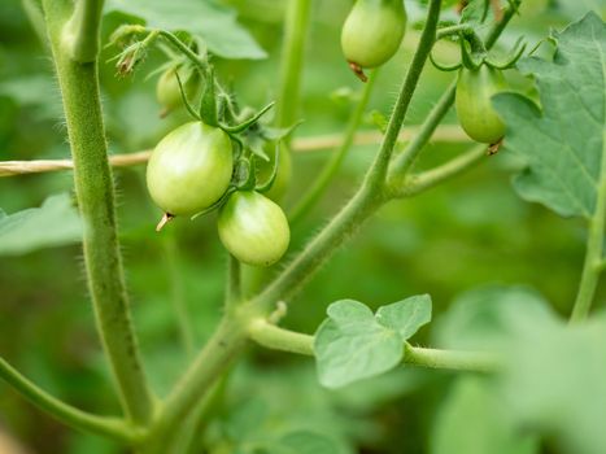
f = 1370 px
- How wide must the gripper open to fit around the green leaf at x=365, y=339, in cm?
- approximately 2 cm
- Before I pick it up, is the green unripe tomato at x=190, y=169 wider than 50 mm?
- no
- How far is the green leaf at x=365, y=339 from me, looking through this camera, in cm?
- approximately 36 cm
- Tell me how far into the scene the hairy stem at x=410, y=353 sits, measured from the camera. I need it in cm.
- approximately 38 cm
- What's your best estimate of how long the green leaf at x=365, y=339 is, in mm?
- approximately 34 mm
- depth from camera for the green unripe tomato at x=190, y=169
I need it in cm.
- approximately 38 cm
